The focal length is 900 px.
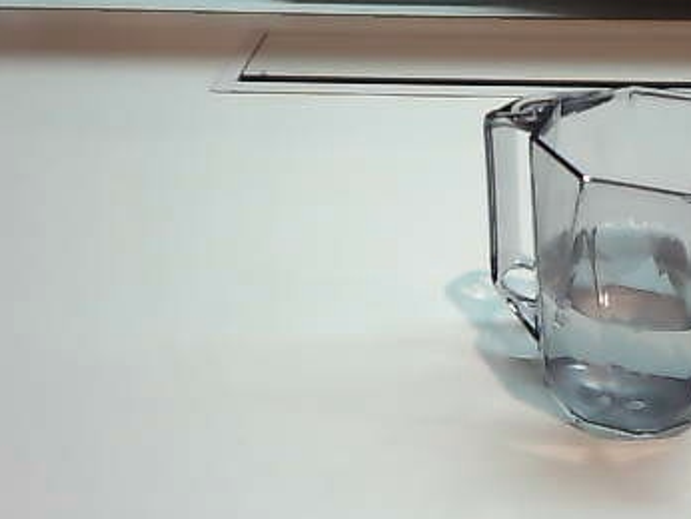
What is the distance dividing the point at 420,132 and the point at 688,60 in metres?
0.224

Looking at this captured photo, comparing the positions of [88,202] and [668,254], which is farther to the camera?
[88,202]

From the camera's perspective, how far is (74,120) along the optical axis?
0.598 meters

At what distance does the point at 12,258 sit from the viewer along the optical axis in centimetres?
46.1

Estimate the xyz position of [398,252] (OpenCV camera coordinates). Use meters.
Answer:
(0.025, -0.003, 0.439)

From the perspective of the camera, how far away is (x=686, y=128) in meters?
0.318

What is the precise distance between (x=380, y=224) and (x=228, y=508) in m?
0.187

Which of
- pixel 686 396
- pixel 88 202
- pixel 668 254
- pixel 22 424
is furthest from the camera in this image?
pixel 88 202

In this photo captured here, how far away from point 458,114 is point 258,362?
25.7 cm

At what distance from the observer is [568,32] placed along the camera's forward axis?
2.272ft

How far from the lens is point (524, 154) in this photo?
319 millimetres

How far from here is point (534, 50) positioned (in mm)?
662

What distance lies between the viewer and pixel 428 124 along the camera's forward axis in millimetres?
561

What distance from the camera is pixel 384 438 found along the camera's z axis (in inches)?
13.17

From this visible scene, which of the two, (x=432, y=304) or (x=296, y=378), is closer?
(x=296, y=378)

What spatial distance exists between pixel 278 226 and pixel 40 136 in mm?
194

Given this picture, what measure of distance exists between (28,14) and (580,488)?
651mm

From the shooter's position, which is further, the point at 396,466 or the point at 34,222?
the point at 34,222

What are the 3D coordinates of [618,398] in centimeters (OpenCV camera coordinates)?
(9.6, 4.9, 31.2)

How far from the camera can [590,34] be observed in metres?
0.686

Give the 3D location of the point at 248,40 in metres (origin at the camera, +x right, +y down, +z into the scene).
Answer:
(-0.073, -0.168, 0.709)

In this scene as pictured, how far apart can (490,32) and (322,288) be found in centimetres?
36.3

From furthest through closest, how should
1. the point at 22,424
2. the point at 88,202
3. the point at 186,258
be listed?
1. the point at 88,202
2. the point at 186,258
3. the point at 22,424
